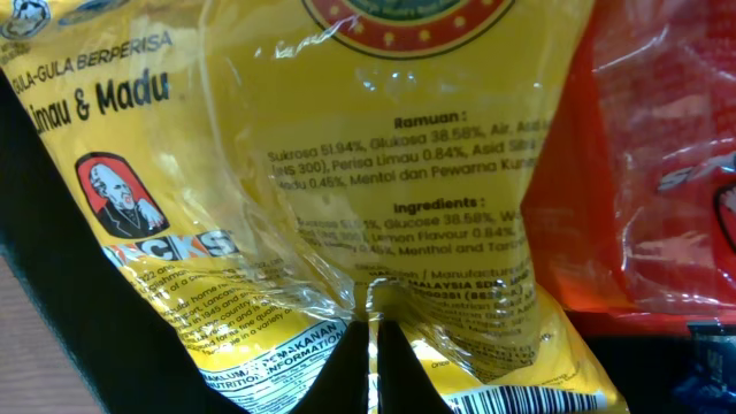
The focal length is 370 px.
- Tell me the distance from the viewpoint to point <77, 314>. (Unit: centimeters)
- Roughly 7.8 cm.
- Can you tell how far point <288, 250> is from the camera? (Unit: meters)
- Depth: 0.066 m.
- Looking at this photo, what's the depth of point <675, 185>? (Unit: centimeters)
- The camera is 6.1 cm from point <675, 185>.
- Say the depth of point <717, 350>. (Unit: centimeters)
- Maybe 9.6 cm.
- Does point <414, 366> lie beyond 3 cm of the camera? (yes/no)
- Yes
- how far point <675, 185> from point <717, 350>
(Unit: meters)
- The distance is about 0.066 m.
